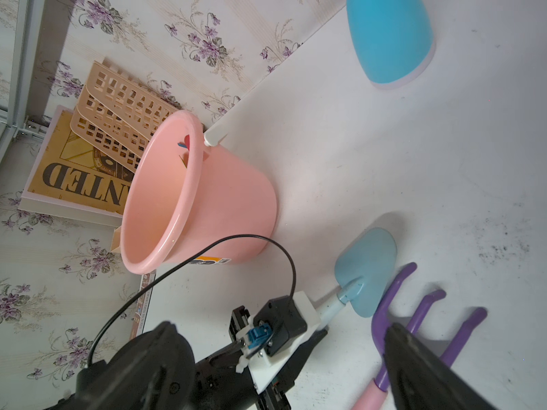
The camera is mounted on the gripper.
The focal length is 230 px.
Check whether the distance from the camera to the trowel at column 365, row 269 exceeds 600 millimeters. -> no
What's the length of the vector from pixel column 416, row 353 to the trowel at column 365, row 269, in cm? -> 20.9 centimeters
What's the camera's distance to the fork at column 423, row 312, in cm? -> 21.4 centimeters
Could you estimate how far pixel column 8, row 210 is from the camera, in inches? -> 23.8 inches
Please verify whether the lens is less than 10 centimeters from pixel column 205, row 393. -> no
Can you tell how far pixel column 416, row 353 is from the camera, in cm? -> 7.3 centimeters
